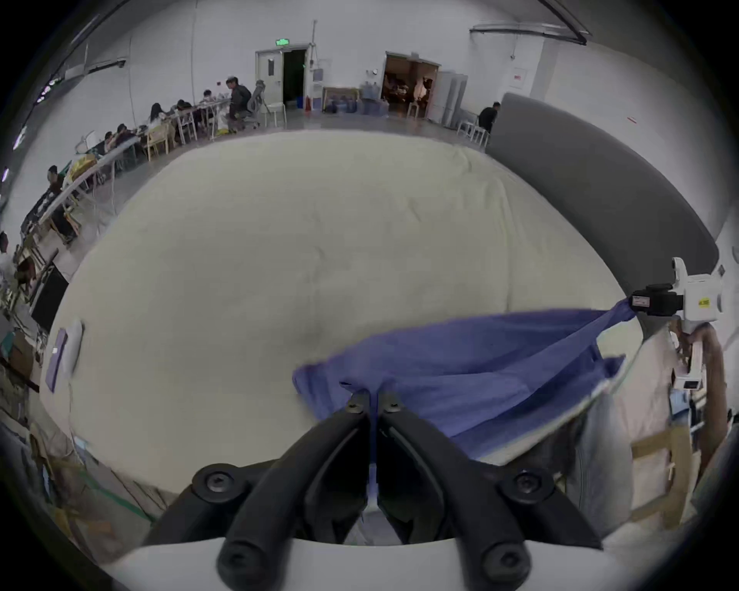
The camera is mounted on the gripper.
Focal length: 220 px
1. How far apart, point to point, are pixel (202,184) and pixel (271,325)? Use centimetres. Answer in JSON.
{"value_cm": 63.2}
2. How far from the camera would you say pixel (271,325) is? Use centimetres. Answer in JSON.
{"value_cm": 27.7}
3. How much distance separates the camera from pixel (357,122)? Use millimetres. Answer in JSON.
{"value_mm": 3686}
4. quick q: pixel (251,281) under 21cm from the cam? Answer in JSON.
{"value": false}
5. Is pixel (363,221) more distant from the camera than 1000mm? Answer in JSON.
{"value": false}
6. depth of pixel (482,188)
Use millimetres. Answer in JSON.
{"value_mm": 679}
